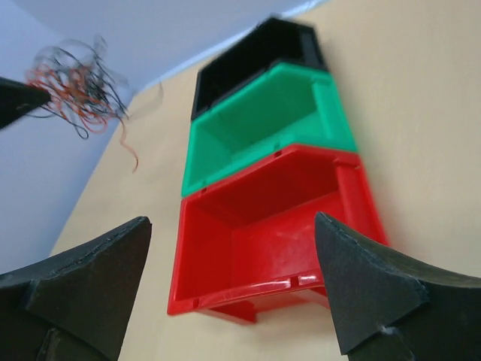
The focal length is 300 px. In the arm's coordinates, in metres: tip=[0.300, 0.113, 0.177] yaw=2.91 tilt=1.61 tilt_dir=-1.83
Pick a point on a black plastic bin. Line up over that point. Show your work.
Black plastic bin: at (279, 40)
Where the gripper would land: (305, 274)
Error right in the image ≈ 0.019 m (measured in the arm's xy plane; from this camera angle, the point appears left of the landing spot)
Error up in the image ≈ 0.335 m
Image right, in the arm's axes = (cos(yaw), sin(yaw)) = (cos(2.91), sin(2.91)) = (-0.973, 0.230)
Image up, in the arm's axes = (-sin(yaw), cos(yaw)) = (-0.230, -0.973)
Move = error right × image right + error up × image up = 0.019 × (-0.973, 0.230) + 0.335 × (-0.230, -0.973) = (-0.096, -0.322) m
Goal = tip + move = (0.300, 0.113) + (-0.096, -0.322) = (0.204, -0.209) m
Length of the move = √((-0.096)² + (-0.322)²) = 0.336 m
Already lined up (within 0.02 m)? 0.336 ≥ 0.02, so no
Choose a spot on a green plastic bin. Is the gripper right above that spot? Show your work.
Green plastic bin: at (291, 105)
Where the gripper would land: (305, 274)
Error right in the image ≈ 0.004 m
Error up in the image ≈ 0.224 m
Image right, in the arm's axes = (cos(yaw), sin(yaw)) = (cos(2.91), sin(2.91)) = (-0.973, 0.230)
Image up, in the arm's axes = (-sin(yaw), cos(yaw)) = (-0.230, -0.973)
Move = error right × image right + error up × image up = 0.004 × (-0.973, 0.230) + 0.224 × (-0.230, -0.973) = (-0.055, -0.217) m
Goal = tip + move = (0.300, 0.113) + (-0.055, -0.217) = (0.245, -0.104) m
Length of the move = √((-0.055)² + (-0.217)²) = 0.224 m
Lined up (within 0.02 m)? 0.224 ≥ 0.02, so no
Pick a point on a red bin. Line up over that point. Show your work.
Red bin: at (246, 257)
Where the gripper would land: (305, 274)
Error right in the image ≈ -0.099 m
Error up in the image ≈ 0.074 m
Image right, in the arm's axes = (cos(yaw), sin(yaw)) = (cos(2.91), sin(2.91)) = (-0.973, 0.230)
Image up, in the arm's axes = (-sin(yaw), cos(yaw)) = (-0.230, -0.973)
Move = error right × image right + error up × image up = -0.099 × (-0.973, 0.230) + 0.074 × (-0.230, -0.973) = (0.079, -0.095) m
Goal = tip + move = (0.300, 0.113) + (0.079, -0.095) = (0.379, 0.018) m
Length of the move = √(0.079² + (-0.095)²) = 0.124 m
Already lined up (within 0.02 m)? 0.124 ≥ 0.02, so no
